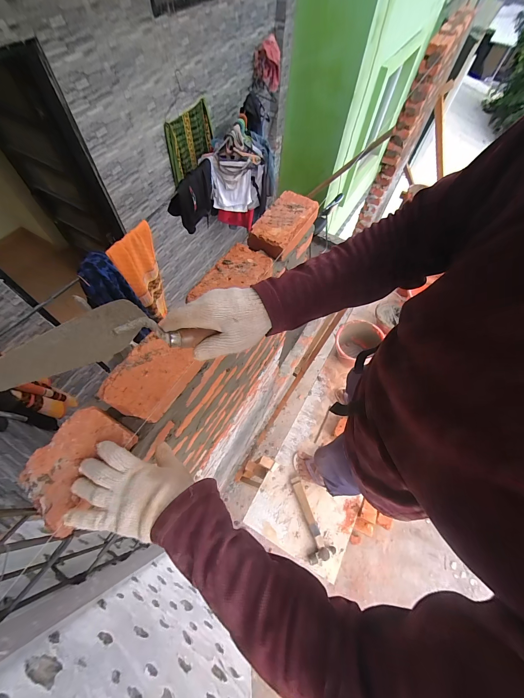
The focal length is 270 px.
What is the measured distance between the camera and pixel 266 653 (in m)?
0.24

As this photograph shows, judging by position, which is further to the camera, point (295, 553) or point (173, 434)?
point (295, 553)

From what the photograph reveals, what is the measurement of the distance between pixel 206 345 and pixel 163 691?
0.59m

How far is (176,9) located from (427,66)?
1.35 m

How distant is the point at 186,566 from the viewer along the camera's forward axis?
304 millimetres

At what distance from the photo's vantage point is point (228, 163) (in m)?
1.87

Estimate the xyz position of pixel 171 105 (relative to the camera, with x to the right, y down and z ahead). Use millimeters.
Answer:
(-583, -1572, 1739)

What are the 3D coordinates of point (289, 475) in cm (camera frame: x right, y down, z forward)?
(12.1, 54.8, 116.5)

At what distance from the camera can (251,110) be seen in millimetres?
2058

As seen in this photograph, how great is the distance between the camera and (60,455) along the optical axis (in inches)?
15.40

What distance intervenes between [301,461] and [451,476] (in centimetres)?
105.7

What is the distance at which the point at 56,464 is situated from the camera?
0.39 meters

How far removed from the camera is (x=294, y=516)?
3.581ft

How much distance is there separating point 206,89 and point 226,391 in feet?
7.54

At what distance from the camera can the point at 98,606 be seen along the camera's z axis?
53.2 centimetres

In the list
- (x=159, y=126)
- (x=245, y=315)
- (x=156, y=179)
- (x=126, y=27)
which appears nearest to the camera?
(x=245, y=315)

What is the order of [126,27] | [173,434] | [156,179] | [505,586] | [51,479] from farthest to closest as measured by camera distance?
1. [156,179]
2. [126,27]
3. [173,434]
4. [51,479]
5. [505,586]

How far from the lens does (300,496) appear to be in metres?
1.13

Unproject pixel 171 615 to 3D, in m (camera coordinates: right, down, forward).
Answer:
(-0.222, 0.655, 0.662)

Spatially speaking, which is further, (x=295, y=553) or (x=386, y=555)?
(x=386, y=555)

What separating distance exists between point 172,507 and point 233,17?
2.84 metres

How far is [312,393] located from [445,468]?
3.785 feet

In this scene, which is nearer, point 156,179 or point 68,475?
point 68,475
